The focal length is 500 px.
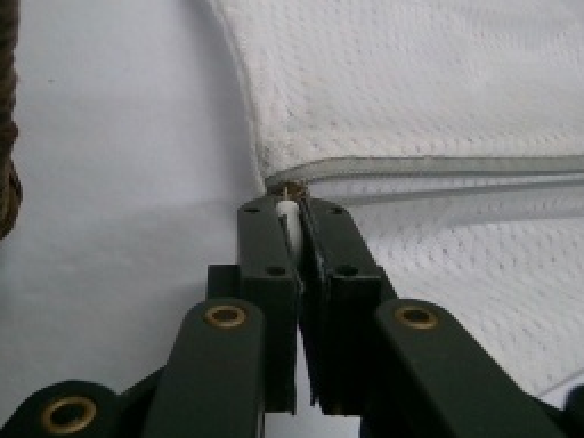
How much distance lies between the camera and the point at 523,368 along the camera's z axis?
15.3 cm

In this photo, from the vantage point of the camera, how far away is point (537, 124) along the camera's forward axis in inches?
9.36

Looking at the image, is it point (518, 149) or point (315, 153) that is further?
point (518, 149)

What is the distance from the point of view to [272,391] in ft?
0.262

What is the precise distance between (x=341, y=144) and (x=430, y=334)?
8.4 centimetres

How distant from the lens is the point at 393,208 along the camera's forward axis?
0.159 metres

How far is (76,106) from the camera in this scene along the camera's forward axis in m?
0.123

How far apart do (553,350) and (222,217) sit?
118 millimetres

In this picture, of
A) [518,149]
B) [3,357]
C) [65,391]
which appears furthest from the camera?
[518,149]

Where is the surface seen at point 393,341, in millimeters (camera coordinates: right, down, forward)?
(13, 17, 68)

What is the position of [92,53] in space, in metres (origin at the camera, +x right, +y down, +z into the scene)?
(-0.056, -0.046, 0.134)

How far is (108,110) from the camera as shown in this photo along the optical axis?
12.8cm

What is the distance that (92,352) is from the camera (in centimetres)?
9.6

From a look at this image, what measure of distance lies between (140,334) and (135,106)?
6.4cm

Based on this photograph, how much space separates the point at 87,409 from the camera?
2.19 inches

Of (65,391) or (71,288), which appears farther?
(71,288)

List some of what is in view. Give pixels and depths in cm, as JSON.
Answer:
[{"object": "zipper", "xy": [509, 165], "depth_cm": 19.3}]
